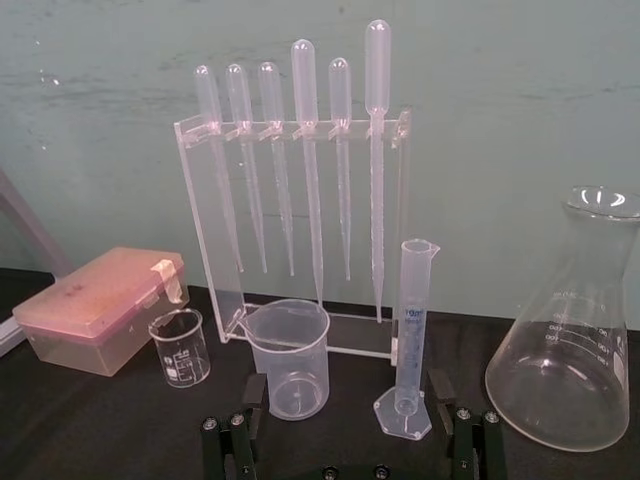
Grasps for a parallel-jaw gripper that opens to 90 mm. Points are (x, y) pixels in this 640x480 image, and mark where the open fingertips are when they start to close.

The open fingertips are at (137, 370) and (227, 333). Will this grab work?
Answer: No

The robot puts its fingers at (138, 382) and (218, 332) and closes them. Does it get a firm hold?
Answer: No

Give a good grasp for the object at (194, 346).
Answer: [[143, 348], [227, 353]]

